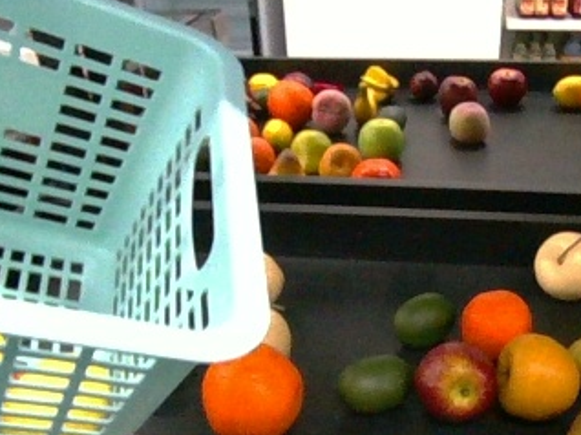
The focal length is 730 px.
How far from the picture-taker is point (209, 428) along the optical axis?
73.0 cm

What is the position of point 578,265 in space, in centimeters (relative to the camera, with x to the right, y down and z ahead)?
(35.8, 5.8, 87.0)

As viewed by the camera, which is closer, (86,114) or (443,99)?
(86,114)

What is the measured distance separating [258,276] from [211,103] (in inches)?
6.61

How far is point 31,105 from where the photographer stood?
0.56 metres

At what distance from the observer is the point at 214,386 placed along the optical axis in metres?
0.69

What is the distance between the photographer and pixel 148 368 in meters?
0.38

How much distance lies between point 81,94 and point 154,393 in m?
0.26

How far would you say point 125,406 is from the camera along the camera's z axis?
0.41m

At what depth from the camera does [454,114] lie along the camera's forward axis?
148.6 centimetres

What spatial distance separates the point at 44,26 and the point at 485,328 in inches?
19.96

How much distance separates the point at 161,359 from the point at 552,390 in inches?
17.92

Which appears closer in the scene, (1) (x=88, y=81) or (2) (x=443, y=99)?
(1) (x=88, y=81)

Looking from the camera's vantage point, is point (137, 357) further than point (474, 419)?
No

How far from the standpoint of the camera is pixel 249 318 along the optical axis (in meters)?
0.36

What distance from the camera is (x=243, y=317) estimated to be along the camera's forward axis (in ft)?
1.19

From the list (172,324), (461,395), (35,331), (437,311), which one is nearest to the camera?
(35,331)

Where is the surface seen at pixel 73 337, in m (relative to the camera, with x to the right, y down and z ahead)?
(-0.092, 0.052, 0.324)

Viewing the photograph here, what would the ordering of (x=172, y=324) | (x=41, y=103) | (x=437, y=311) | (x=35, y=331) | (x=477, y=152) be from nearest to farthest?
(x=35, y=331) < (x=172, y=324) < (x=41, y=103) < (x=437, y=311) < (x=477, y=152)

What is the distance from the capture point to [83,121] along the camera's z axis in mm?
569

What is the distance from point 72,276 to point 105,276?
0.03 metres

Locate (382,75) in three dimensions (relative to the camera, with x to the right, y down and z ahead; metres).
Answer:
(0.220, -0.331, 1.748)

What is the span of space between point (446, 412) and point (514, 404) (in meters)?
0.07
